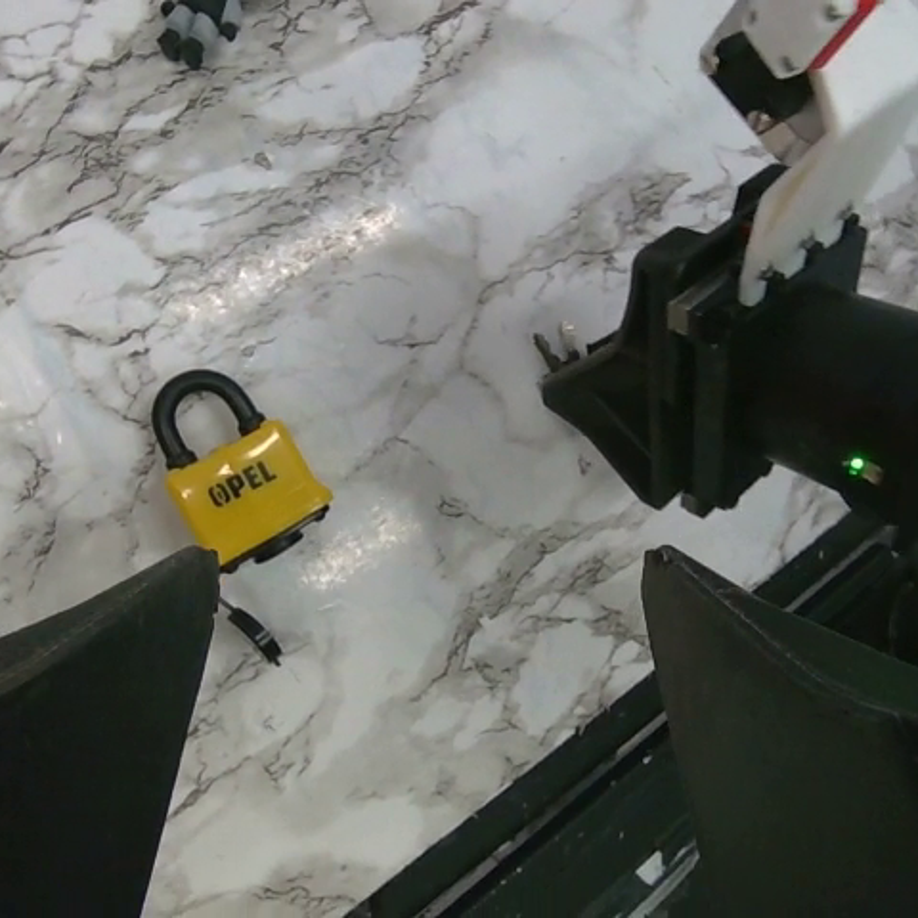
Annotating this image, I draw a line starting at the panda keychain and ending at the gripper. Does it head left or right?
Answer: right
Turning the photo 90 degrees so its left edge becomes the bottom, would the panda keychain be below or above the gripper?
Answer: below
